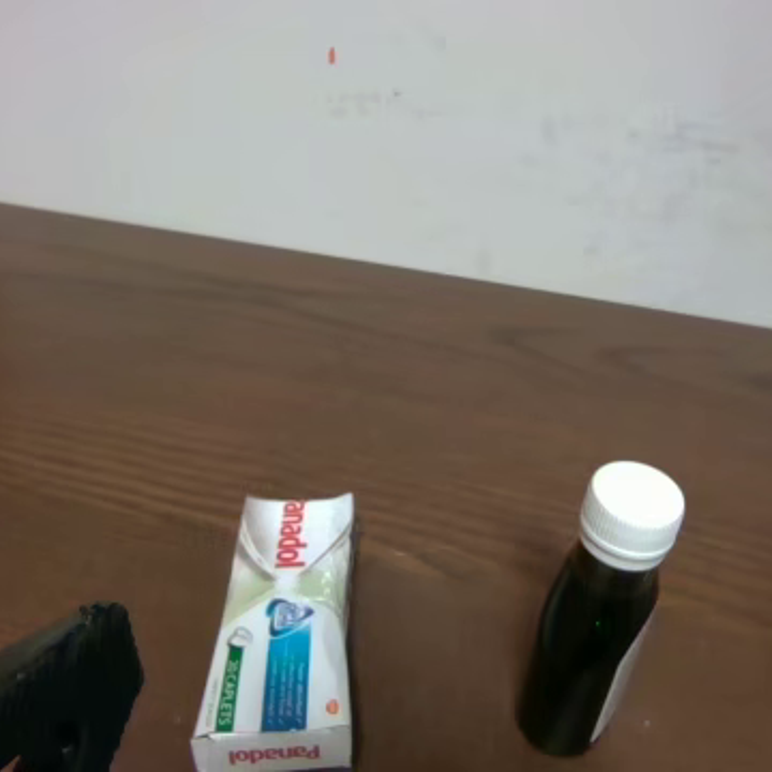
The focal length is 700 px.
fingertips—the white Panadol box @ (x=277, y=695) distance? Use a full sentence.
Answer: The white Panadol box lies roughly 16.5 centimeters from the fingertips.
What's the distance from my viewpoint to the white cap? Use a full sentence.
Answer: The camera sees the white cap at a depth of 21.3 centimeters.
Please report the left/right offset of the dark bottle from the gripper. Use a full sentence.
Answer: For the fingers to line up with the dark bottle, the hand should shift 4.8 centimeters to the right.
